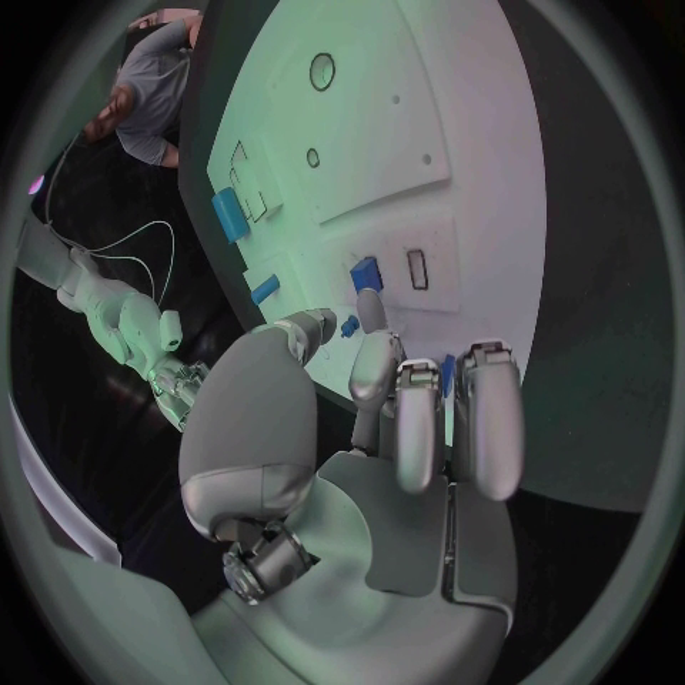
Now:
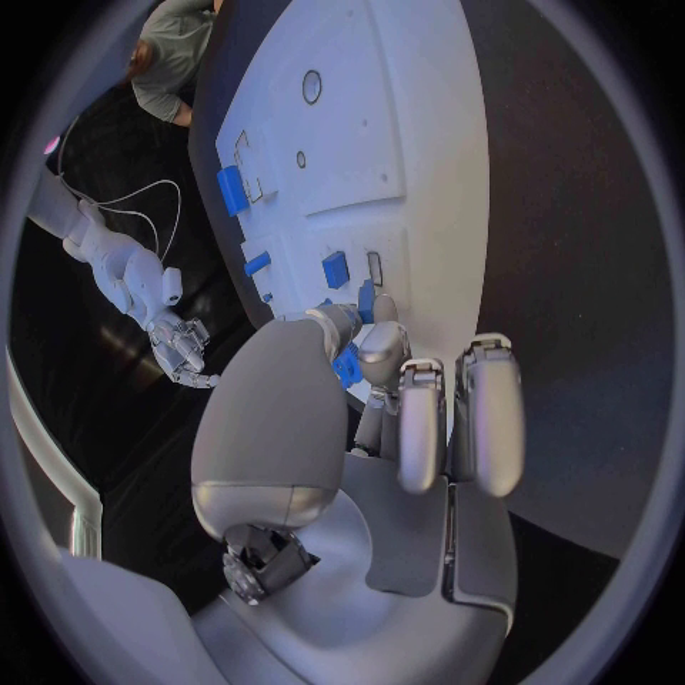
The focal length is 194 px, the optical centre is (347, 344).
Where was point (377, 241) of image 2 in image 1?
[419, 237]
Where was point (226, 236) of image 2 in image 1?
[226, 267]
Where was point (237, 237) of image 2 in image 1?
[238, 266]
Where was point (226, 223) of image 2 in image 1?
[225, 253]
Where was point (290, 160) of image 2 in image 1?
[298, 162]
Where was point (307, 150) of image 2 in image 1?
[320, 145]
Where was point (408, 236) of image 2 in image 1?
[456, 226]
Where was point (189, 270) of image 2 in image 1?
[191, 311]
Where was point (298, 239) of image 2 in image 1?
[313, 253]
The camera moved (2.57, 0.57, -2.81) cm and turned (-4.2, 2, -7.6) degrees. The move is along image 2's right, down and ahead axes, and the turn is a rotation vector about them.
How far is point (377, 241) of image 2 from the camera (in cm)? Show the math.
Match in image 1: (419, 237)
Lens distortion: too large to triangulate
Depth by eye: about 13.4 cm
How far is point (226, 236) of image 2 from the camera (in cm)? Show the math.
Match in image 1: (226, 267)
Lens distortion: too large to triangulate
Depth by eye: about 40.1 cm
